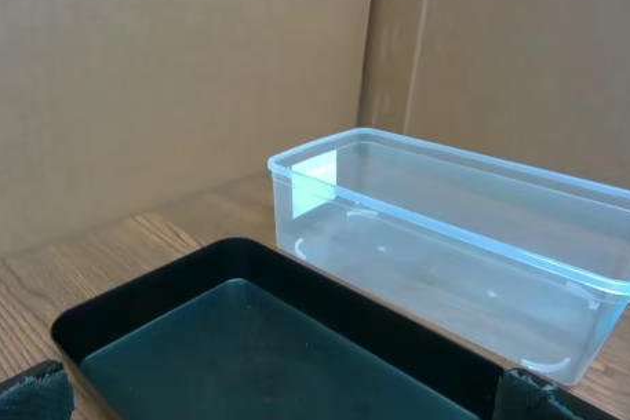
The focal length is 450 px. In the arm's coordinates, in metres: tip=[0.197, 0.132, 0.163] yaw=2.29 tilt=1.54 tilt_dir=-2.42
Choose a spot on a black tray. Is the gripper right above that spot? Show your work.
Black tray: at (255, 365)
Spot straight below the gripper: below the picture
Gap right in the picture: about -0.013 m
Gap up in the picture: about 0.181 m
Picture right, in the arm's axes = (cos(yaw), sin(yaw)) = (cos(2.29), sin(2.29)) = (-0.659, 0.752)
Picture up, in the arm's axes = (-sin(yaw), cos(yaw)) = (-0.752, -0.659)
Move = gap right * picture right + gap up * picture up = -0.013 * (-0.659, 0.752) + 0.181 * (-0.752, -0.659) = (-0.128, -0.129) m
Goal = tip + move = (0.197, 0.132) + (-0.128, -0.129) = (0.069, 0.003) m
Length of the move = sqrt((-0.128)^2 + (-0.129)^2) = 0.182 m
Lined up (within 0.02 m)? 0.182 >= 0.02, so no
